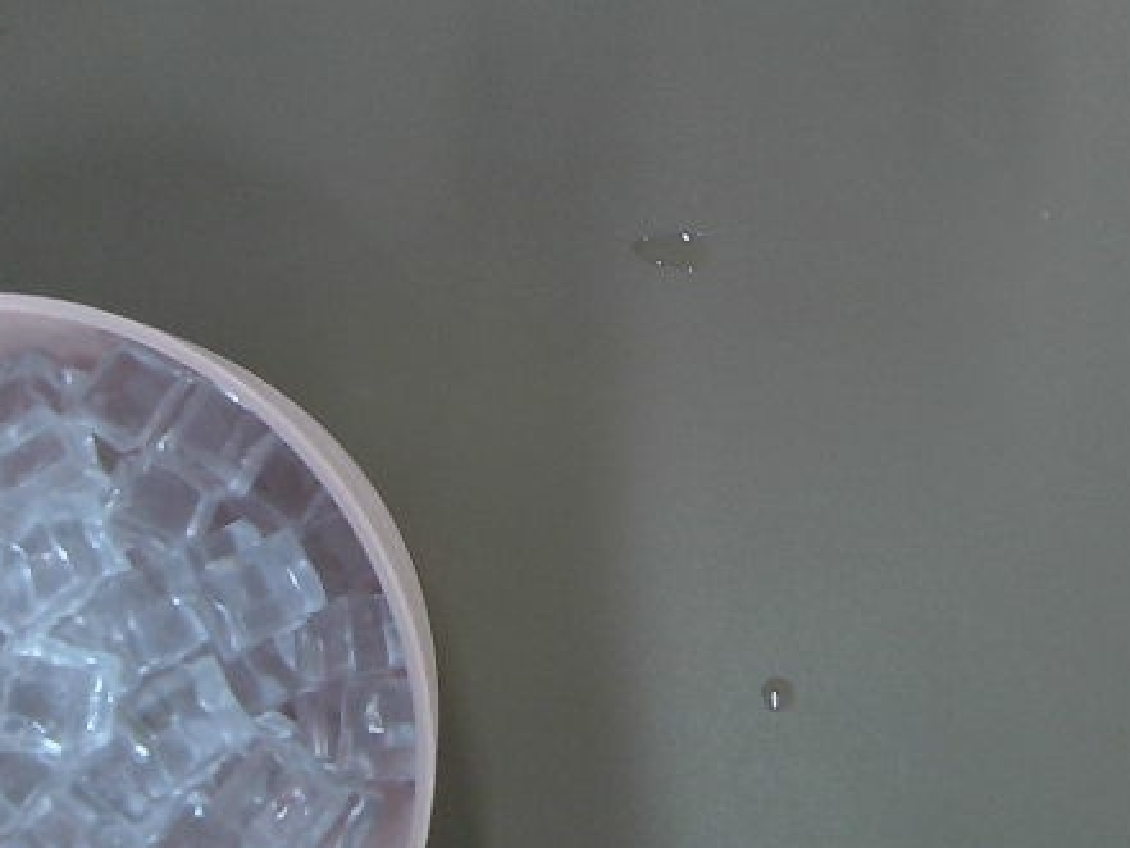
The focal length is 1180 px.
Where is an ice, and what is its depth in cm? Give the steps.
Location: (262, 590)
Edges: (214, 611), (310, 569)
Size in pixels = √((310 − 214)² + (611 − 569)²) = 105 px
Real size ≈ 2.6 cm
Distance = focal length × real size ÷ size in pixels = 1180 × 2.6 ÷ 105 = 29.2 cm
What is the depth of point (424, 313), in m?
0.354
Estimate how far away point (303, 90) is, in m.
0.354
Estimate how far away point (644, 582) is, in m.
0.352
